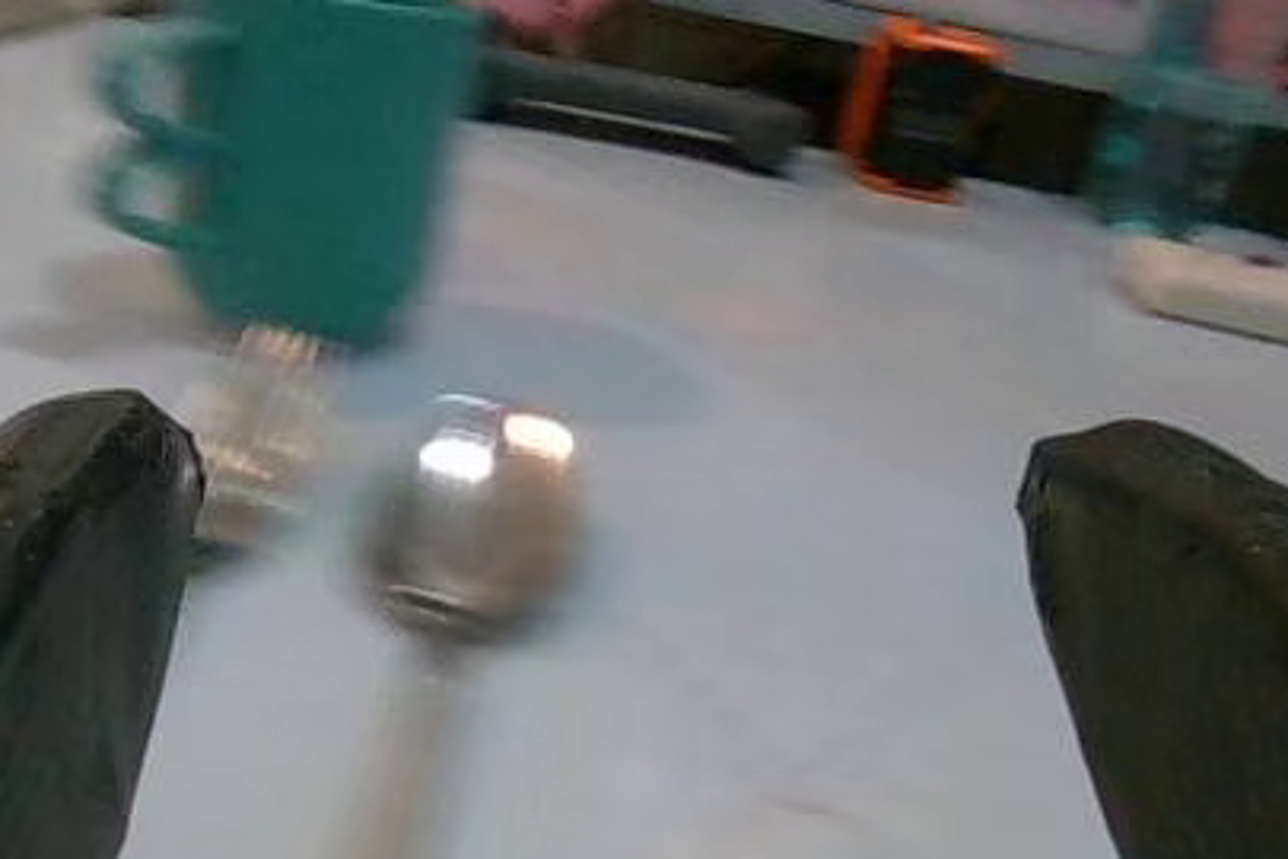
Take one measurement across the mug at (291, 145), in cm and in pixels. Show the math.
Actual size ≈ 8.5 cm
Edge pixels: (105, 106), (444, 177)
Size in the image = √((444 − 105)² + (177 − 106)²) = 346 px
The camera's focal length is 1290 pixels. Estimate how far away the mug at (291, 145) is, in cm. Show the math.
Distance = focal length × actual size / size in the image = 1290 × 8.5 / 346 = 31.7 cm
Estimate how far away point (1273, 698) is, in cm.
7.0
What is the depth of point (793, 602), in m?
0.28
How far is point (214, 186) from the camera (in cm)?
32.0
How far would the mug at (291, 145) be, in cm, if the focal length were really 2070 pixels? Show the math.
Distance = focal length × actual size / size in the image = 2070 × 8.5 / 346 = 50.9 cm
